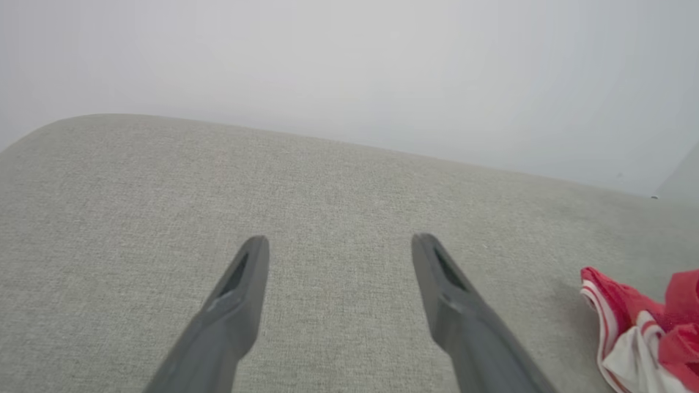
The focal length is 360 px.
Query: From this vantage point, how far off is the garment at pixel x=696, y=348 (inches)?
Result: 7.2 inches.
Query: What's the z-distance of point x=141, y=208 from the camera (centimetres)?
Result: 28.0 centimetres.
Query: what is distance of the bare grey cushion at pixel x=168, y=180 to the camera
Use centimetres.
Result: 31.6 centimetres.
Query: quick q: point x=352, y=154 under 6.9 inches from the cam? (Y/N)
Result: N.
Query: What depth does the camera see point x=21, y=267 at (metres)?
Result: 0.222 metres.
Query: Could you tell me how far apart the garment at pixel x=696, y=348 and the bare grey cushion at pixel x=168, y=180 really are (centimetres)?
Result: 37.8 centimetres.
